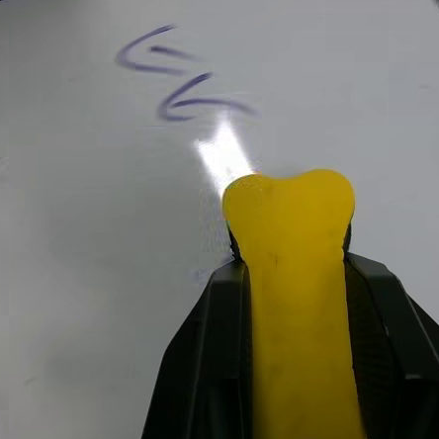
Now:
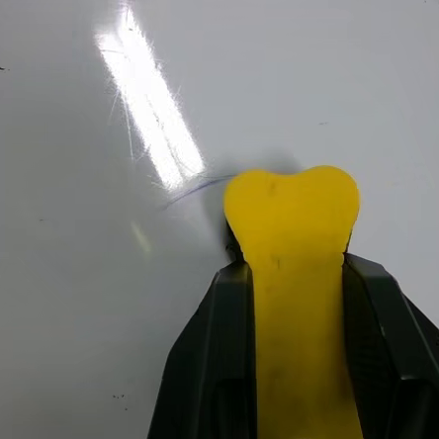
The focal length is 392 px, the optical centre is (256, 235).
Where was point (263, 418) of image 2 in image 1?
on the gripper
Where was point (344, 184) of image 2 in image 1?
moved
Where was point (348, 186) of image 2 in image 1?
moved
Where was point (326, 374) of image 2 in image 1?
moved
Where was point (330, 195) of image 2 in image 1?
moved
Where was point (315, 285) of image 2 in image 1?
moved
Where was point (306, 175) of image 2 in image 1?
moved
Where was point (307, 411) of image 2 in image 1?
moved
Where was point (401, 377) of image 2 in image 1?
on the gripper
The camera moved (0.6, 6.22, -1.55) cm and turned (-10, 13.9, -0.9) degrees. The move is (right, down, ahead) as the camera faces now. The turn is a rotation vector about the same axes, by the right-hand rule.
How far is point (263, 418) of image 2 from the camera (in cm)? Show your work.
In image 1: it moves with the camera, so can't triangulate
Depth: about 8.6 cm
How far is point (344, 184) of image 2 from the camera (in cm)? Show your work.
In image 1: it moved, so can't triangulate
Depth: about 10.0 cm
